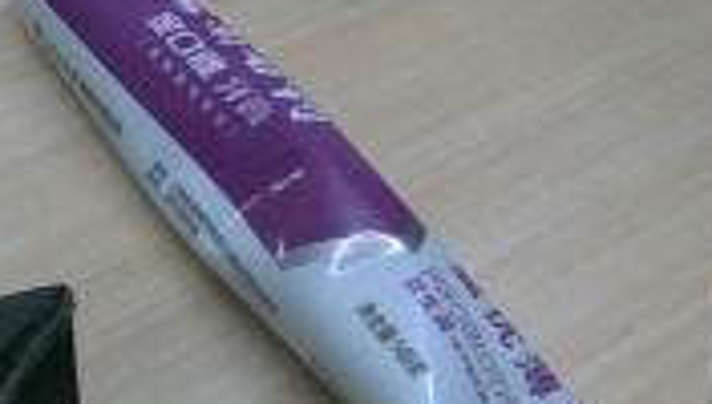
> Check whether the spot at pixel (483, 123) lies at a greater depth than the spot at pixel (159, 86). (yes/no)
yes
> Find which of the spot at pixel (329, 280) and the spot at pixel (410, 66) lies farther from the camera.
the spot at pixel (410, 66)
> Could you estimate how far the spot at pixel (447, 397) is from the camera, in centimeters?
13.6 cm
> Compute the depth of the spot at pixel (42, 353) in camera coordinates. Report lengths in centimeters.
8.5 cm
